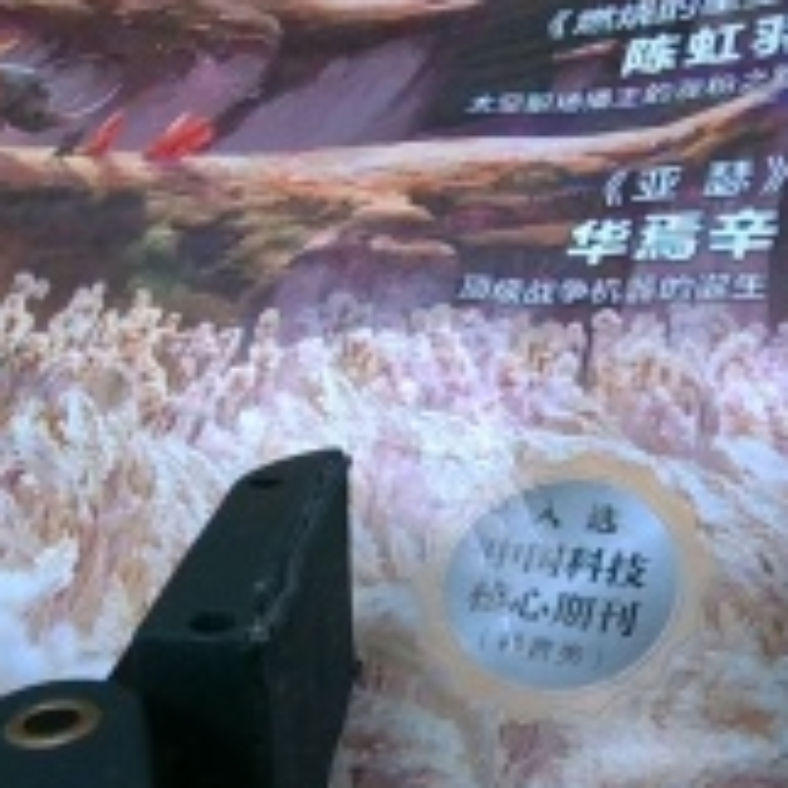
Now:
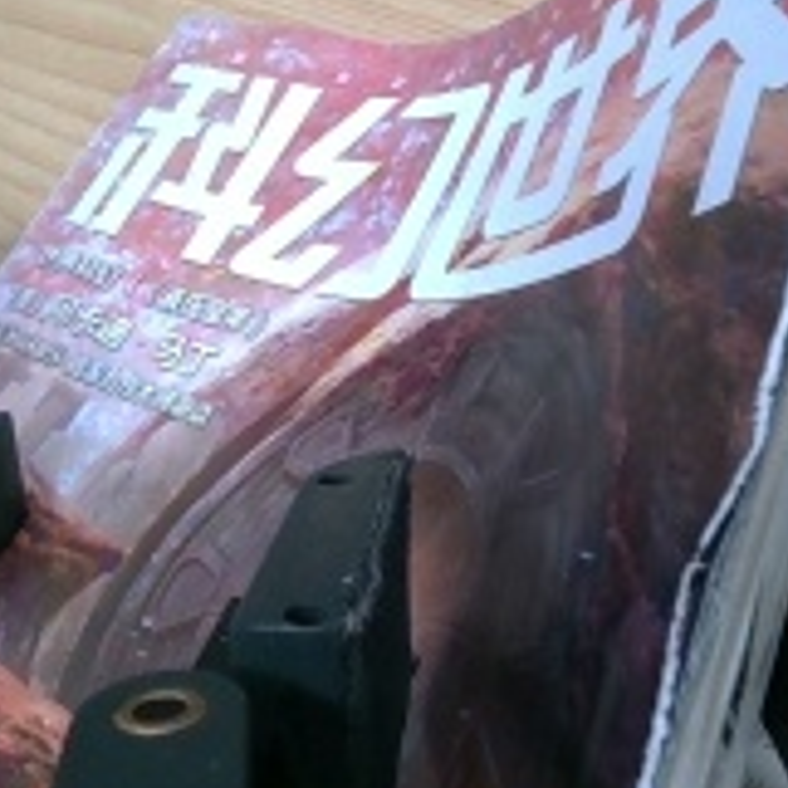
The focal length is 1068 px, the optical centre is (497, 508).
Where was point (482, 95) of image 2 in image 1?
out of view
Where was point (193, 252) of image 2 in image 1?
out of view
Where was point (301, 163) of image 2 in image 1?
out of view
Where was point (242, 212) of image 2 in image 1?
out of view
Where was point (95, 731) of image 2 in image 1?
on the gripper
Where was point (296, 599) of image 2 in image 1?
on the gripper
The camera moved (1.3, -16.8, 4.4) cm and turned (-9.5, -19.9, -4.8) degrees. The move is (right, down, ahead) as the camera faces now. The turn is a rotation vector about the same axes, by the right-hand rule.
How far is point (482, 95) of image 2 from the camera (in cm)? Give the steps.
Same point in image 1: out of view, so can't triangulate
Depth by eye ≈ 18.6 cm
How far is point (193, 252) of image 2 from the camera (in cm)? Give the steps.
Same point in image 1: out of view, so can't triangulate
Depth by eye ≈ 19.8 cm
